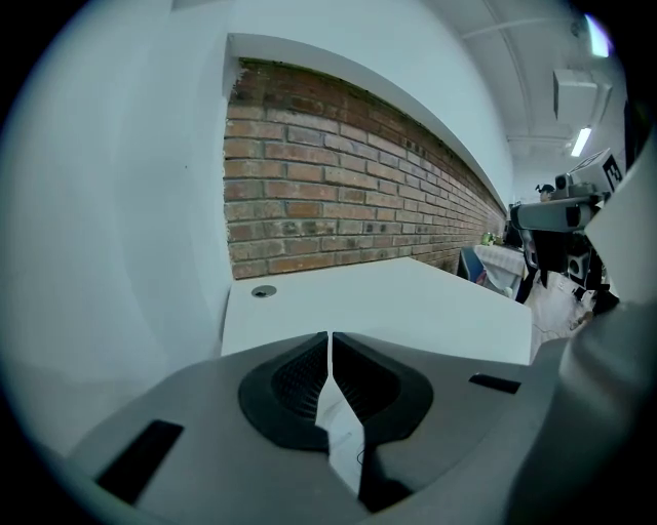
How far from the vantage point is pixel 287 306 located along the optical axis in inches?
13.87

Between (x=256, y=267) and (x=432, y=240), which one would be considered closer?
(x=256, y=267)

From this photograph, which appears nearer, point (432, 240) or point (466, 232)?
point (432, 240)

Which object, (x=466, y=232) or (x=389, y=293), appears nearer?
(x=389, y=293)

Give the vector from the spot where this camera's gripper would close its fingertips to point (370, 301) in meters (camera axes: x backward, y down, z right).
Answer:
(-0.275, 0.044, 0.095)

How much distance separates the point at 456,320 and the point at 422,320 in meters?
0.094

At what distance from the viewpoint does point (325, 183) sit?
48.2 centimetres

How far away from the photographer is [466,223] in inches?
45.56

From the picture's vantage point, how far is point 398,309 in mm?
355

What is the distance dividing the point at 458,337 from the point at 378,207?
0.541 meters

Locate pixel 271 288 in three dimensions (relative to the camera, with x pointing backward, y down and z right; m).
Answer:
(-0.426, 0.071, -0.167)

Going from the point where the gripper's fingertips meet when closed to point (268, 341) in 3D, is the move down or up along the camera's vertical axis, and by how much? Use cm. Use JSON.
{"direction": "down", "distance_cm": 8.4}

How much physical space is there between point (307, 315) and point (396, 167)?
70.0 centimetres

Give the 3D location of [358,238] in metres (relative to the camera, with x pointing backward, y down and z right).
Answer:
(-0.619, -0.105, 0.118)

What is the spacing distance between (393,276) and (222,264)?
556mm

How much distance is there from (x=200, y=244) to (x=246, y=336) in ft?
0.637

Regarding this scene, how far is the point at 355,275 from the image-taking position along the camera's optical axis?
543 mm

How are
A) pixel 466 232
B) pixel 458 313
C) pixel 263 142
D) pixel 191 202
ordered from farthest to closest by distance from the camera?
pixel 466 232 → pixel 263 142 → pixel 458 313 → pixel 191 202

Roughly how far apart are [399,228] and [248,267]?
0.682m

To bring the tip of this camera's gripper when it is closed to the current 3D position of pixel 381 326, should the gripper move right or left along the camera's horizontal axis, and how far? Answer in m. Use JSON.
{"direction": "right", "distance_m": 0.098}

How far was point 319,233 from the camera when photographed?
532mm

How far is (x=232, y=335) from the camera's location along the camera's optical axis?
24.7 cm

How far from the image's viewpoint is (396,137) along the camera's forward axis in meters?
0.547

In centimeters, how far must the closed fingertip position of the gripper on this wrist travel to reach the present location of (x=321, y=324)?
20.4

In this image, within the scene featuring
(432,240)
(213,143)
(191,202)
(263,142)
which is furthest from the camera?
(432,240)

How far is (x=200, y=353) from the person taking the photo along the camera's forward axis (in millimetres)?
262

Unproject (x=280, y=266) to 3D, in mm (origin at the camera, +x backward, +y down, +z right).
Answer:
(-506, 7, -164)
